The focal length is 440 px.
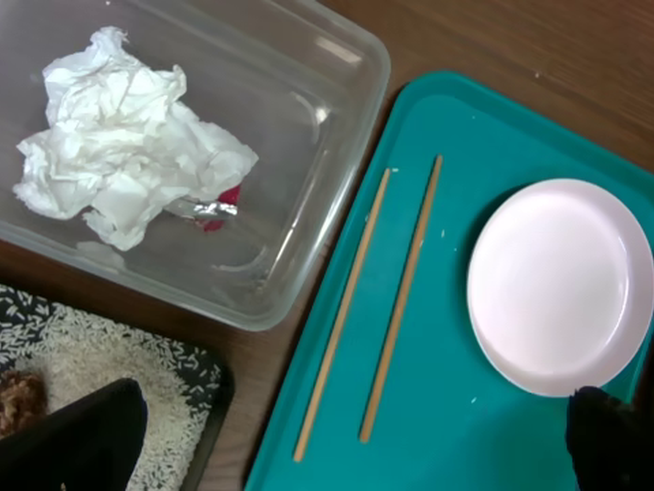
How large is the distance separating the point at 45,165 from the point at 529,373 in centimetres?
38.9

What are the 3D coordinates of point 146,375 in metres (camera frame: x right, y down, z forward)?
(-0.129, 0.093, 0.325)

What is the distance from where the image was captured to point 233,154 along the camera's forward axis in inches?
11.65

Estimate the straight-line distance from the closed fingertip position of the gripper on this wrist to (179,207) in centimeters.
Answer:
23.4

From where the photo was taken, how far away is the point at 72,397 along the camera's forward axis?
0.318 meters

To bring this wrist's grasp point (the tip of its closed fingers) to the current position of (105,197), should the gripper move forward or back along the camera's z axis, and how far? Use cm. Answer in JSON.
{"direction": "forward", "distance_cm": 17.9}

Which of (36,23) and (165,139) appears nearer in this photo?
(165,139)

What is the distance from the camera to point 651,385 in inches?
15.38

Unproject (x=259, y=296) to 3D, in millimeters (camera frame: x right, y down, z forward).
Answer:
(-51, 39, 341)

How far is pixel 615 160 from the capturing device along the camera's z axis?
38.5cm

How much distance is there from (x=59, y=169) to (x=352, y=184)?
19.9 cm

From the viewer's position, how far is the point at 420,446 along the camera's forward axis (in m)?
0.360

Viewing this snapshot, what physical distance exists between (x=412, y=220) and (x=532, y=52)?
19.2 cm

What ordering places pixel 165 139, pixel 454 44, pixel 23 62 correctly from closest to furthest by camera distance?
pixel 165 139 < pixel 23 62 < pixel 454 44

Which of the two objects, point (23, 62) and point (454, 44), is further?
point (454, 44)

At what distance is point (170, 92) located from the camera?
292mm

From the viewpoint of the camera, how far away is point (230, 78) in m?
0.342

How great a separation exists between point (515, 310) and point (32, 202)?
1.183 feet

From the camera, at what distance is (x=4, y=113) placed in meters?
0.321

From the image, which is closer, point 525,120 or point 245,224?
point 245,224

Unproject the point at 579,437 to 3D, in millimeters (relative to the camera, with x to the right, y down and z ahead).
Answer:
(52, 40, 87)

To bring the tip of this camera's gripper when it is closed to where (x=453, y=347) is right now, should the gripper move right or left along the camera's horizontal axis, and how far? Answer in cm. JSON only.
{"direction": "right", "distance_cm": 10.0}

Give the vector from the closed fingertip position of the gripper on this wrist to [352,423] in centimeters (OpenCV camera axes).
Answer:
(1.4, 10.8, 25.7)

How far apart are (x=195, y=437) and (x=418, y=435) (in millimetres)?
175

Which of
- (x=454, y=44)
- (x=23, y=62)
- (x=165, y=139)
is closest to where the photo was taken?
(x=165, y=139)

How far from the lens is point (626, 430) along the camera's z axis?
72mm

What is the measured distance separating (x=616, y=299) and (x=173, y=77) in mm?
410
